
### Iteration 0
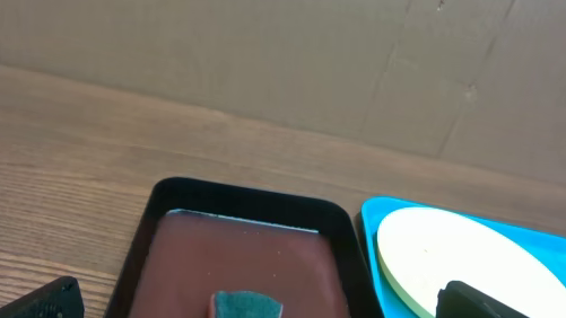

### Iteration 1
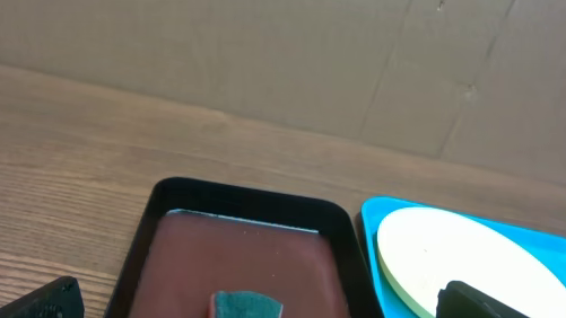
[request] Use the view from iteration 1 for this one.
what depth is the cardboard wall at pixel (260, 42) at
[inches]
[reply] 21.4 inches
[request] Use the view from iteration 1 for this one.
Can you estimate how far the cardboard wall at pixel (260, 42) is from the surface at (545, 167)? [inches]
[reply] 21.0 inches
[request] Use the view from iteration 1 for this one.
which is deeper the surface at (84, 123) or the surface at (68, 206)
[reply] the surface at (84, 123)
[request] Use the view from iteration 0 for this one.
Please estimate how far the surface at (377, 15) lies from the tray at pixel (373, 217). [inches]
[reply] 11.5 inches
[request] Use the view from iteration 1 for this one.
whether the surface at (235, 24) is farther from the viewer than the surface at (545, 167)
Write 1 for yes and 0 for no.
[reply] 0
